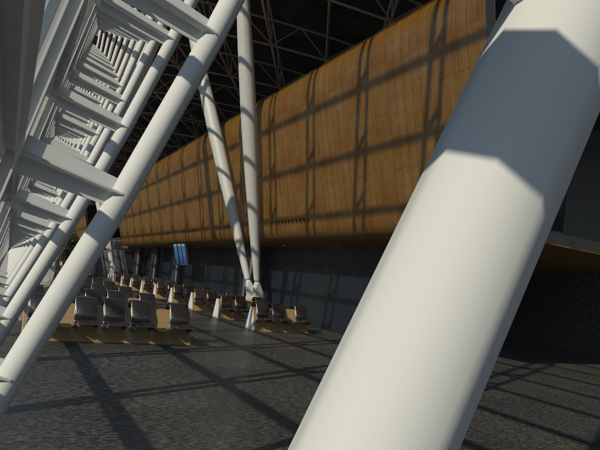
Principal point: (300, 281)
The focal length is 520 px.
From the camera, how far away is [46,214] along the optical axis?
16.9ft

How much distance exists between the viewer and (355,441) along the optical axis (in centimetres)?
41

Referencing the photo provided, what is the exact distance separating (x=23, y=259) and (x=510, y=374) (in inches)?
420

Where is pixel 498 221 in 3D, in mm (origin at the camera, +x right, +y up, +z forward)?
(173, 52, 449)

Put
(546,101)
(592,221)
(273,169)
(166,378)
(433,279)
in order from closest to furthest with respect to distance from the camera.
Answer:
(433,279), (546,101), (166,378), (273,169), (592,221)

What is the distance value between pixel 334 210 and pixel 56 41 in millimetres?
13157

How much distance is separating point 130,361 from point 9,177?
21.4ft

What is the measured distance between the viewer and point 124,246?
47454 millimetres

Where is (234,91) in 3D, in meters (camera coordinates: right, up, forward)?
(-5.92, 17.05, 46.36)

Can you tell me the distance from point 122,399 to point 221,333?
25.8 ft

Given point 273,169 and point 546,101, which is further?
point 273,169

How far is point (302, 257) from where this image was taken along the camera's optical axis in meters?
21.0

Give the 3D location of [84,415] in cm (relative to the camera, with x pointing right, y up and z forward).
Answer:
(-226, -142, 543)

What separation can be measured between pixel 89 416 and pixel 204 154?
20611 mm

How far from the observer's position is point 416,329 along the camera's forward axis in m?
0.42

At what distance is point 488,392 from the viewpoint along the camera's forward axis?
30.6ft

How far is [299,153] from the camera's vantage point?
55.5ft

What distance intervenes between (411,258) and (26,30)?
1.02 m

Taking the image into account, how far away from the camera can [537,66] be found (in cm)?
48

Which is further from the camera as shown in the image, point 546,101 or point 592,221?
point 592,221

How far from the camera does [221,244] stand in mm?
25699

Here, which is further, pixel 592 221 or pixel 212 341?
pixel 592 221

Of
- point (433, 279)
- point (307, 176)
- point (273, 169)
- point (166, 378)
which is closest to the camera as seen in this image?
point (433, 279)
